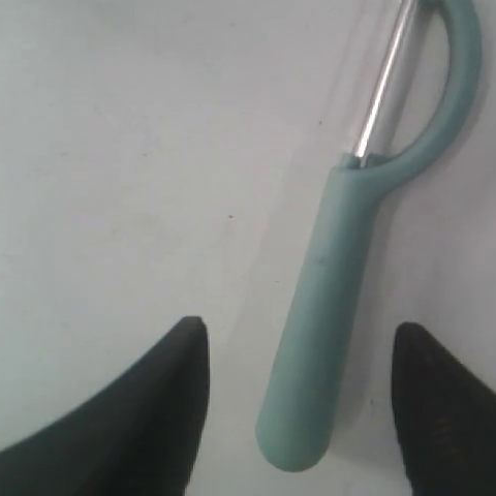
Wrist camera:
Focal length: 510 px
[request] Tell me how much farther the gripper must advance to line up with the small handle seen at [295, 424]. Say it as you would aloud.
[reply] One inch.
